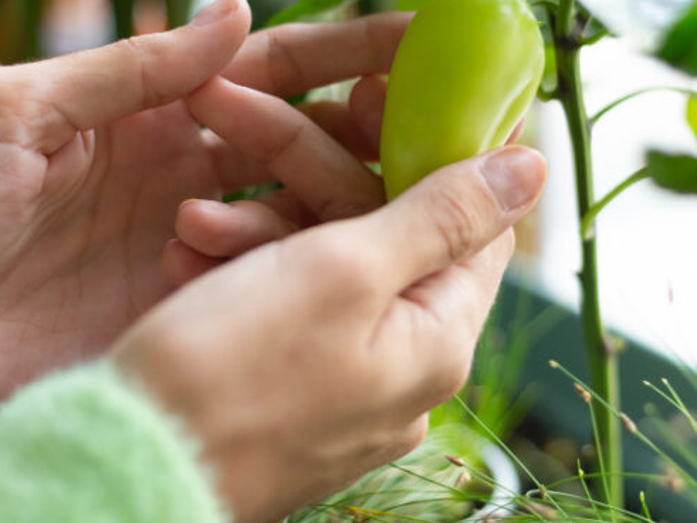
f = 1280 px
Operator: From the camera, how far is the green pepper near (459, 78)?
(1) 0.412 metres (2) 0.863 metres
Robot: (1)
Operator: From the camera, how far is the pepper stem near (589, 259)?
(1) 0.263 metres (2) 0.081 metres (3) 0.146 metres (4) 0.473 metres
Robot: (4)
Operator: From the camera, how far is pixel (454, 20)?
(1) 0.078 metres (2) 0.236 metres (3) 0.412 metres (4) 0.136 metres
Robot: (3)
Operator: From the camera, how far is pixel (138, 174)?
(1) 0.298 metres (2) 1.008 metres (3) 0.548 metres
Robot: (3)
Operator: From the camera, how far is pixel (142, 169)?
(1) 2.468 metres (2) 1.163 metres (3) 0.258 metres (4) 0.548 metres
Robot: (4)
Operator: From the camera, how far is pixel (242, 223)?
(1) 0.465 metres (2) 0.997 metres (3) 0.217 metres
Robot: (1)
